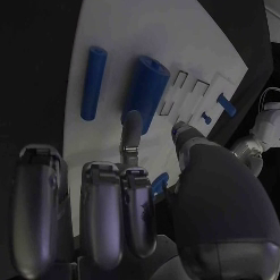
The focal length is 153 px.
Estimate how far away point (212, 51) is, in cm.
19.9
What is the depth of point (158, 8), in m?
0.114
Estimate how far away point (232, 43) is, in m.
0.221
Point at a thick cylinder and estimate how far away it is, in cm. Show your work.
Pixel: (150, 91)
Opposite edges: (128, 88), (159, 101)
Apparent size = sqrt((159 - 128)**2 + (101 - 88)**2) = 34 px
True size ~ 3.1 cm
Depth = focal length * true size / apparent size = 153 * 3.1 / 34 = 14.0 cm
